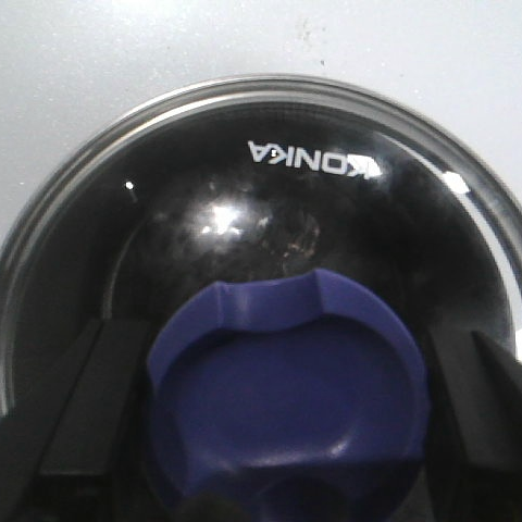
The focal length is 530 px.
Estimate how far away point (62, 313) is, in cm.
18.5
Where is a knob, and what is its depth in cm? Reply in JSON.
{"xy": [286, 396], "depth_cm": 9.6}
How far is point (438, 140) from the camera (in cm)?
18.2
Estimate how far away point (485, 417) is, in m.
0.085
